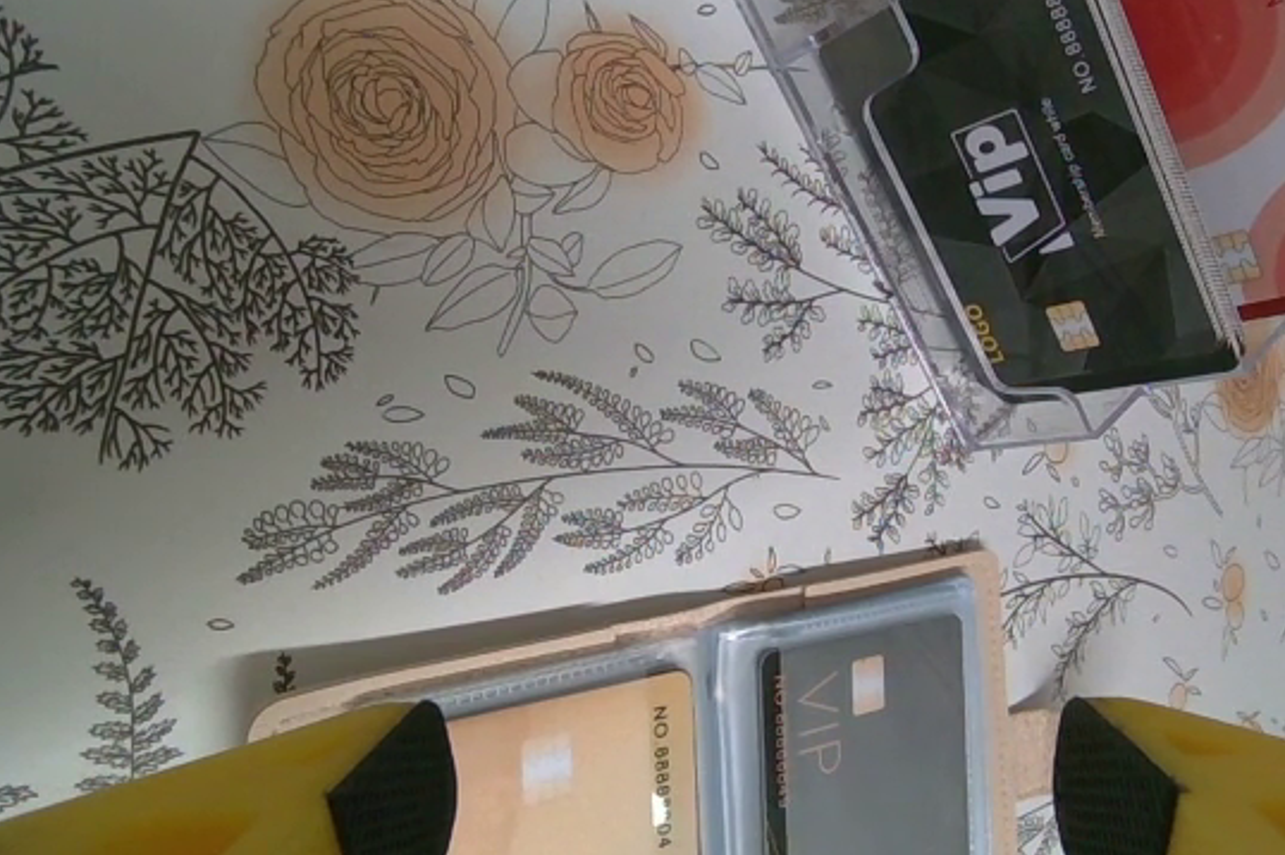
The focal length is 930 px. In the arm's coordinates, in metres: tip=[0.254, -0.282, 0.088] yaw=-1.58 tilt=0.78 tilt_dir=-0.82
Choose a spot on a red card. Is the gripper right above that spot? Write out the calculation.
Red card: at (1252, 44)
Spot straight below the gripper: (497, 638)
Offset right in the image ≈ 0.117 m
Offset up in the image ≈ 0.102 m
Image right, in the arm's axes = (cos(yaw), sin(yaw)) = (cos(-1.58), sin(-1.58)) = (-0.009, -1.000)
Image up, in the arm's axes = (-sin(yaw), cos(yaw)) = (1.000, -0.009)
Move = offset right · image right + offset up · image up = 0.117 · (-0.009, -1.000) + 0.102 · (1.000, -0.009) = (0.101, -0.118) m
Target = tip + move = (0.254, -0.282) + (0.101, -0.118) = (0.355, -0.400) m
Distance to move = √(0.101² + (-0.118)²) = 0.155 m
Lined up (within 0.02 m)? 0.155 ≥ 0.02, so no
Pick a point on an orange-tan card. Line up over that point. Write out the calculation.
Orange-tan card: at (562, 834)
Spot straight below the gripper: (497, 638)
Offset right in the image ≈ 0.008 m
Offset up in the image ≈ -0.032 m
Image right, in the arm's axes = (cos(yaw), sin(yaw)) = (cos(-1.58), sin(-1.58)) = (-0.009, -1.000)
Image up, in the arm's axes = (-sin(yaw), cos(yaw)) = (1.000, -0.009)
Move = offset right · image right + offset up · image up = 0.008 · (-0.009, -1.000) + (-0.032) · (1.000, -0.009) = (-0.032, -0.008) m
Target = tip + move = (0.254, -0.282) + (-0.032, -0.008) = (0.222, -0.290) m
Distance to move = √((-0.032)² + (-0.008)²) = 0.033 m
Lined up before moving (within 0.02 m)? 0.033 ≥ 0.02, so no
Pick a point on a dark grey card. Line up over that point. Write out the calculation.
Dark grey card: at (870, 808)
Spot straight below the gripper: (497, 638)
Offset right in the image ≈ 0.074 m
Offset up in the image ≈ -0.042 m
Image right, in the arm's axes = (cos(yaw), sin(yaw)) = (cos(-1.58), sin(-1.58)) = (-0.009, -1.000)
Image up, in the arm's axes = (-sin(yaw), cos(yaw)) = (1.000, -0.009)
Move = offset right · image right + offset up · image up = 0.074 · (-0.009, -1.000) + (-0.042) · (1.000, -0.009) = (-0.043, -0.074) m
Target = tip + move = (0.254, -0.282) + (-0.043, -0.074) = (0.211, -0.356) m
Distance to move = √((-0.043)² + (-0.074)²) = 0.086 m
Lined up before moving (within 0.02 m)? 0.086 ≥ 0.02, so no
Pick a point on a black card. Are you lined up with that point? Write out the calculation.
Black card: at (1049, 187)
Spot straight below the gripper: (497, 638)
Offset right in the image ≈ 0.096 m
Offset up in the image ≈ 0.080 m
Image right, in the arm's axes = (cos(yaw), sin(yaw)) = (cos(-1.58), sin(-1.58)) = (-0.009, -1.000)
Image up, in the arm's axes = (-sin(yaw), cos(yaw)) = (1.000, -0.009)
Move = offset right · image right + offset up · image up = 0.096 · (-0.009, -1.000) + 0.080 · (1.000, -0.009) = (0.079, -0.097) m
Target = tip + move = (0.254, -0.282) + (0.079, -0.097) = (0.333, -0.379) m
Distance to move = √(0.079² + (-0.097)²) = 0.125 m
Lined up (within 0.02 m)? 0.125 ≥ 0.02, so no
